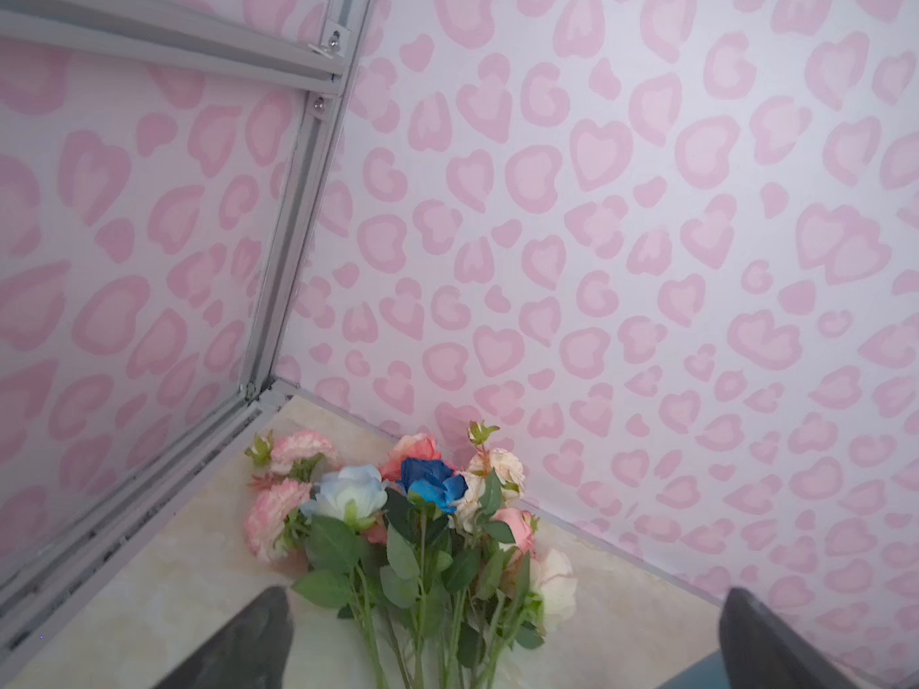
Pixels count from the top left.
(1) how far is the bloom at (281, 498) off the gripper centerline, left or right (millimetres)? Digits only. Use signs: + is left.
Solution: 212
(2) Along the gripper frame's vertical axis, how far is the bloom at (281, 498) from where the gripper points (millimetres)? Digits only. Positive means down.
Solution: 224
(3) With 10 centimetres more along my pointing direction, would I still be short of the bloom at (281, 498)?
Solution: yes
